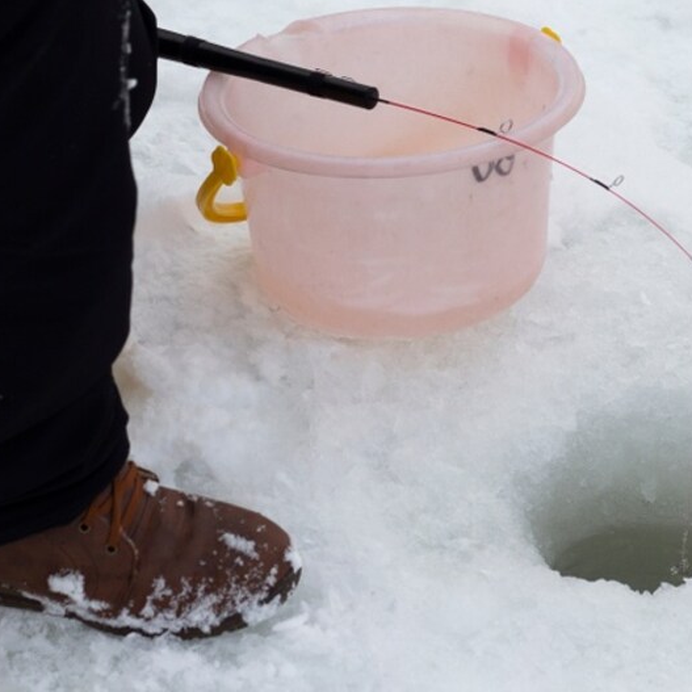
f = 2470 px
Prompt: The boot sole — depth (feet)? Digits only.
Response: 5.9

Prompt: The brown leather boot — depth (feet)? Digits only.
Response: 5.9

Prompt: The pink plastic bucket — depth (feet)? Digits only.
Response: 6.4

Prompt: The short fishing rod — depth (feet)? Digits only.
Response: 6.5

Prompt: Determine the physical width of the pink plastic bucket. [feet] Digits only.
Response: 0.9

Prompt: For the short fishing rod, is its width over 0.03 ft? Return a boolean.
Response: true

